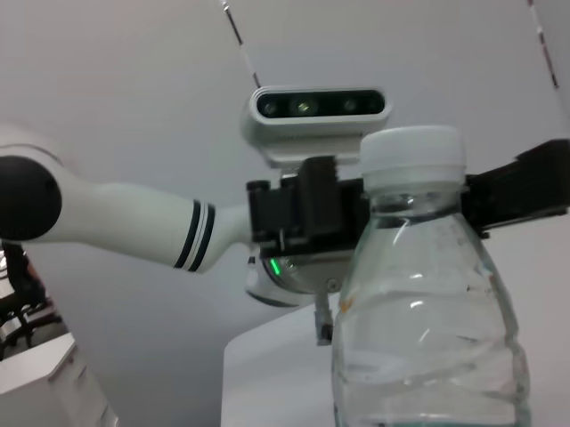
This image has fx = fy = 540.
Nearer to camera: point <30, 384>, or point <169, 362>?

Going with point <169, 362>.

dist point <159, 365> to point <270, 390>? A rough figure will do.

My estimate is 0.28 metres.

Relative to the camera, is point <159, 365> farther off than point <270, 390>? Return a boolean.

True

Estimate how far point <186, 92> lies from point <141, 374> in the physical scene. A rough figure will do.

Approximately 0.43 metres.

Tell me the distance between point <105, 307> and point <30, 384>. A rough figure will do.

Estimated: 1.12 metres.

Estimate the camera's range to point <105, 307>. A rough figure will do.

It's about 0.81 metres away.

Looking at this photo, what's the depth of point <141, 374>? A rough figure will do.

I'd say 0.84 metres.

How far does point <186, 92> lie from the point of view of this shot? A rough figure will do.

Approximately 0.76 metres.

